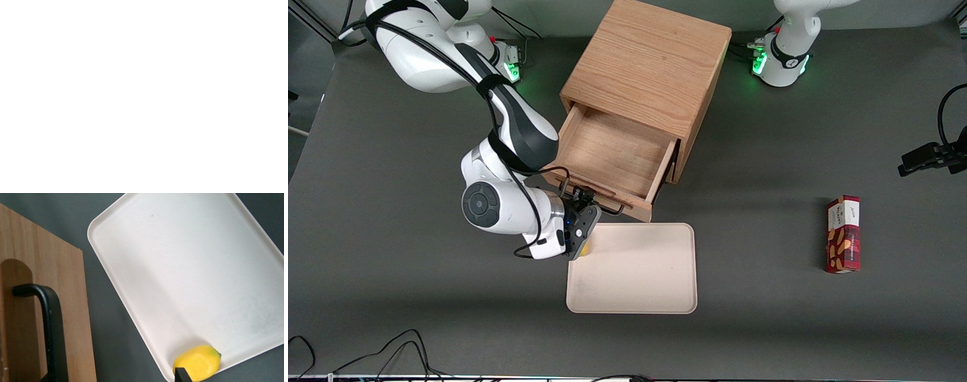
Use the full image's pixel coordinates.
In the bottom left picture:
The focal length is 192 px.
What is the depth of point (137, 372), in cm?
38.7
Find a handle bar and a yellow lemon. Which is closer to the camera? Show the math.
Handle bar: at (53, 345), depth ≈ 12.1 cm
Yellow lemon: at (197, 363), depth ≈ 30.7 cm
Comparison: 12.1 < 30.7
Answer: handle bar
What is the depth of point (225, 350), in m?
0.332
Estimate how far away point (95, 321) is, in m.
0.419
